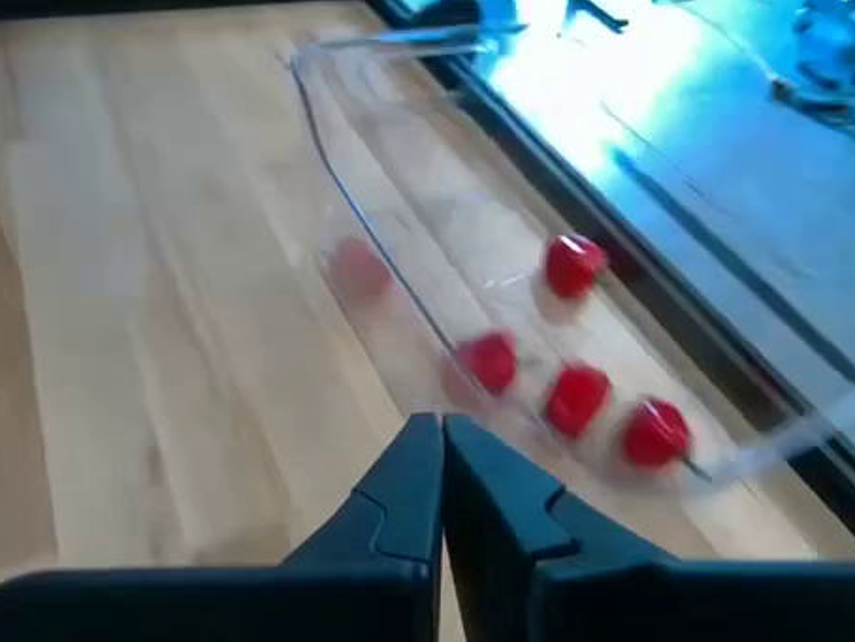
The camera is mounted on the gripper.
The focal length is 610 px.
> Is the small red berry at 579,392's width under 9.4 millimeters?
no
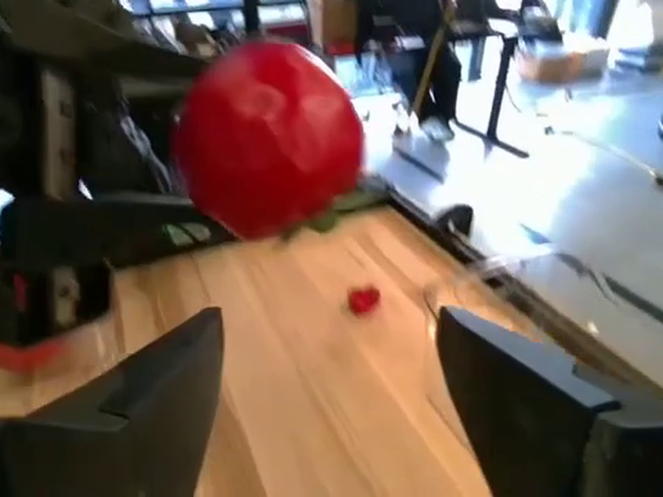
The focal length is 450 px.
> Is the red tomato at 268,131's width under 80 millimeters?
yes
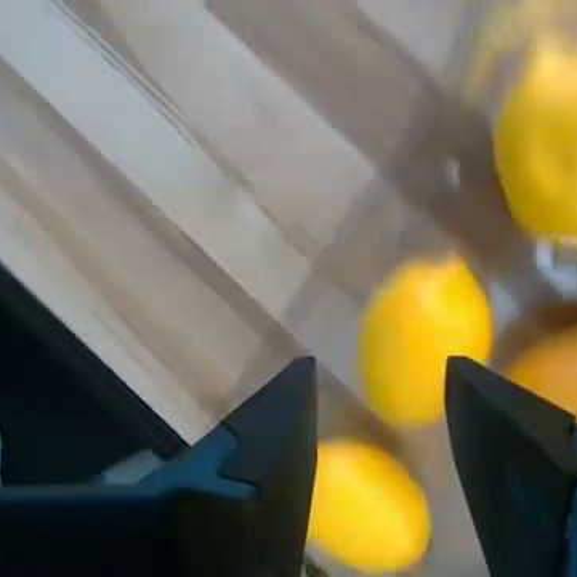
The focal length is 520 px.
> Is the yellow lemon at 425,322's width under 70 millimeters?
yes
